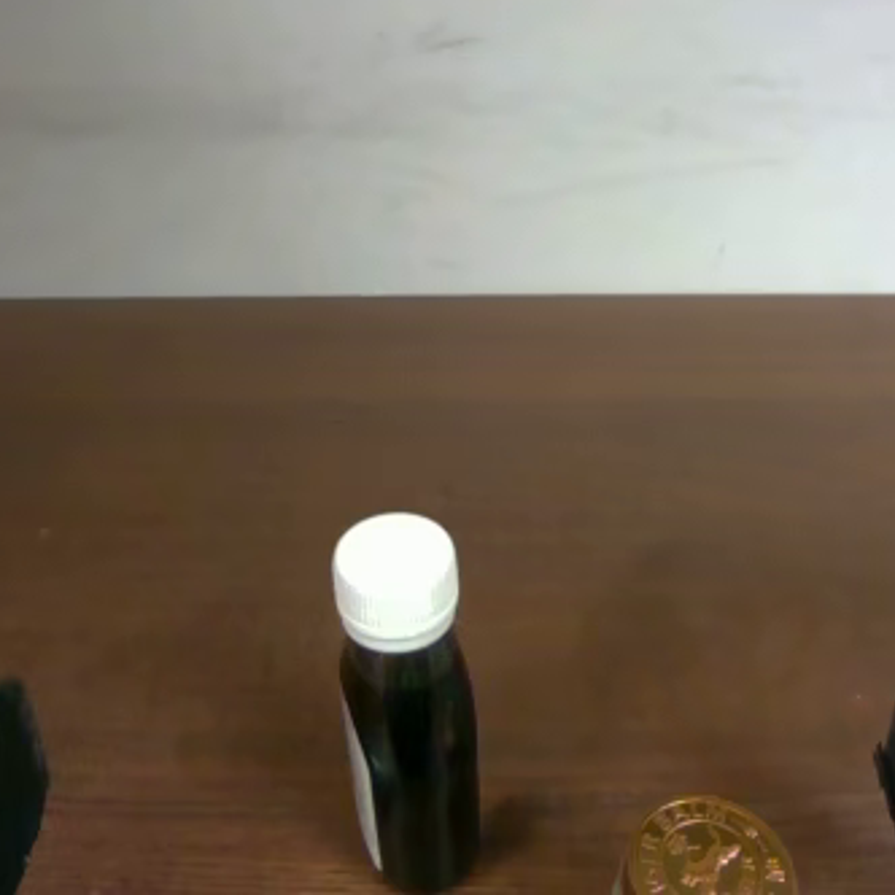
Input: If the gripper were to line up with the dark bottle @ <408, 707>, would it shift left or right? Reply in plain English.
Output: Compared with the jaws, the dark bottle @ <408, 707> is off to the left.
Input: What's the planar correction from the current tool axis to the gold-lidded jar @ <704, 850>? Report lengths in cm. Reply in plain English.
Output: To center the gold-lidded jar @ <704, 850> on the tool axis, the gripper moves 5.6 centimetres right and 11.1 centimetres down.
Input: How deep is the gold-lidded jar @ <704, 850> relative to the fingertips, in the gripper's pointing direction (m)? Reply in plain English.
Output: Moving straight along its axis, the tool tip reaches the level of the gold-lidded jar @ <704, 850> after 0.068 metres.
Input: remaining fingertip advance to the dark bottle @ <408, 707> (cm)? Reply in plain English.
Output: The along-axis distance from the fingertips to the dark bottle @ <408, 707> works out to 8.9 centimetres.
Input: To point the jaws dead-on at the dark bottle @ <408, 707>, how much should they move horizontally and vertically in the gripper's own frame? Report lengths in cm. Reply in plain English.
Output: In the tool frame, pointing the fingers straight at the dark bottle @ <408, 707> calls for a shift of 1.5 centimetres left and 8.6 centimetres down.
